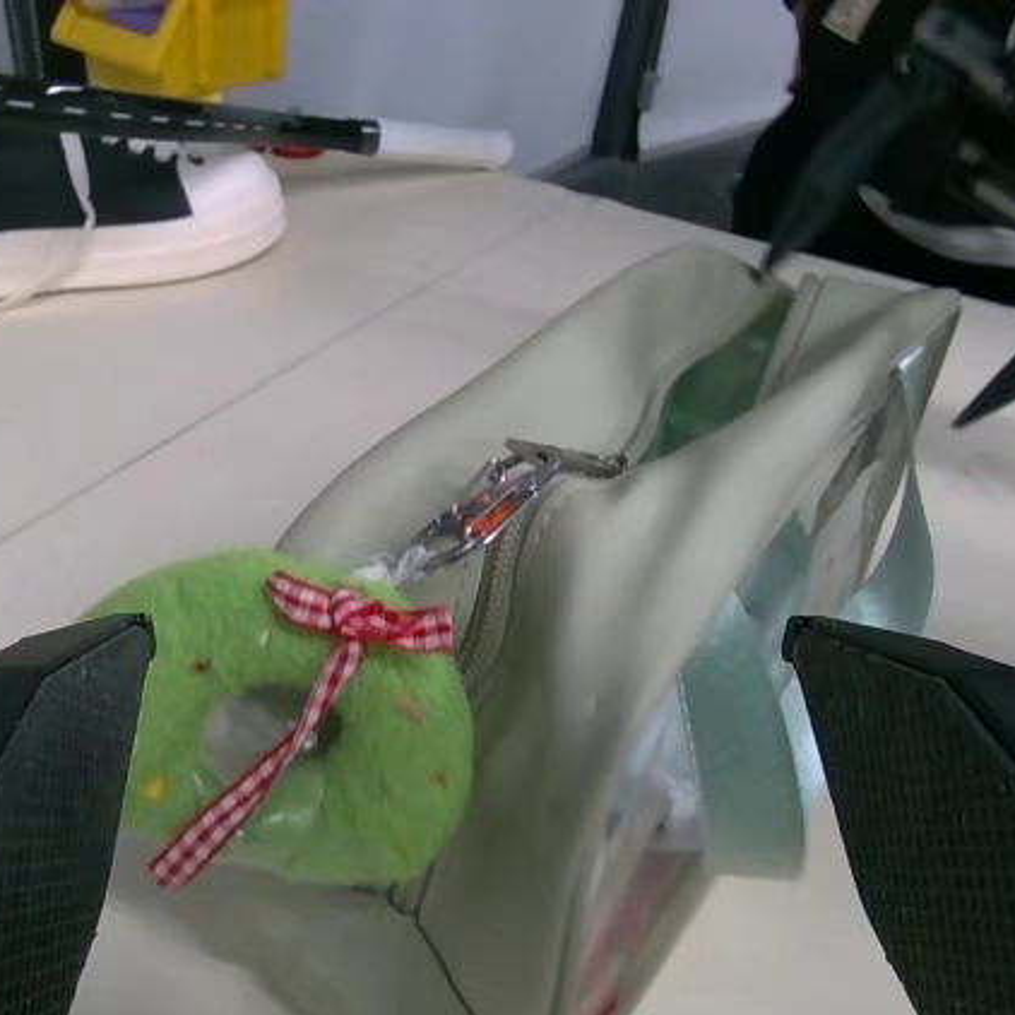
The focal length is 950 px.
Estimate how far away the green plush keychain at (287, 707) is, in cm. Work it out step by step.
Actual span ~ 6.0 cm
Edges: (260, 552), (318, 881)
Span in pixels = sqrt((318 - 260)**2 + (881 - 552)**2) = 334 px
Depth = focal length * actual span / span in pixels = 950 * 6.0 / 334 = 17.1 cm
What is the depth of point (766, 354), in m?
0.226
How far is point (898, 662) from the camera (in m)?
0.083
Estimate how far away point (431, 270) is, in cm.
63.1
